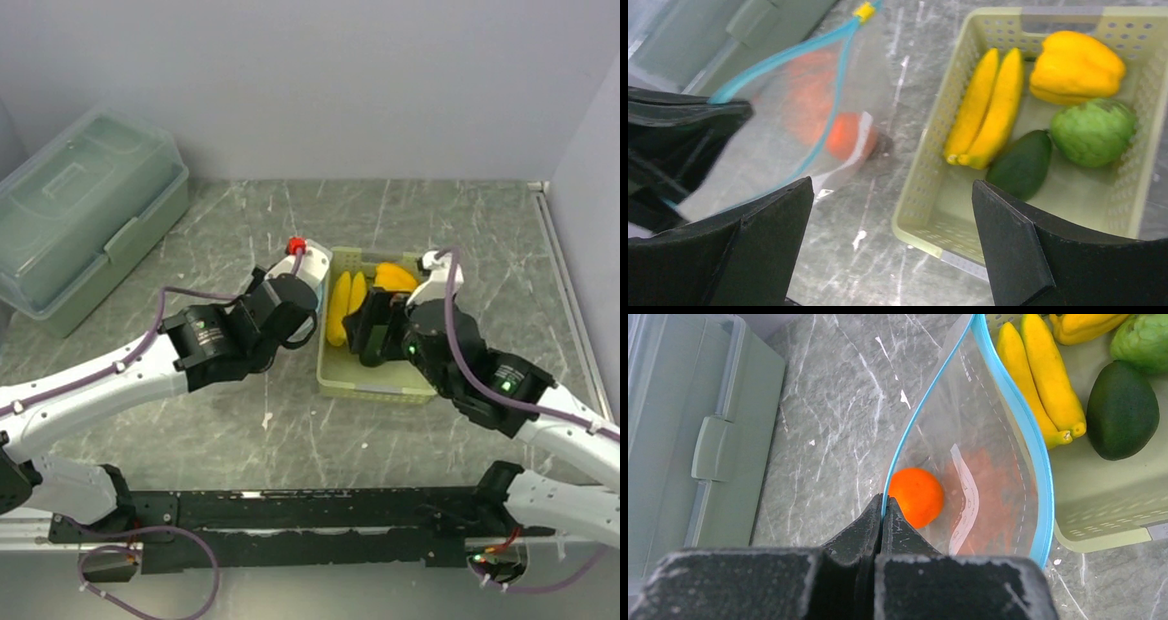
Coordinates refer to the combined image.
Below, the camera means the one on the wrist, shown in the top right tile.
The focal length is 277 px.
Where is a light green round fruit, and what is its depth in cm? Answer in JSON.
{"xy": [1094, 131], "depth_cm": 26.2}
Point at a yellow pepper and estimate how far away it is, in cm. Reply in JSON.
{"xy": [1076, 67], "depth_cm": 29.1}
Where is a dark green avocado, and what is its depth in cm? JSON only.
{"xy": [1019, 166], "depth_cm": 29.5}
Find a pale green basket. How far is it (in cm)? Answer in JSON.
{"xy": [927, 223], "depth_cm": 37.3}
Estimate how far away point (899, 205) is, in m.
0.31
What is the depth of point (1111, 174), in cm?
30.5
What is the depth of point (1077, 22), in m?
0.30
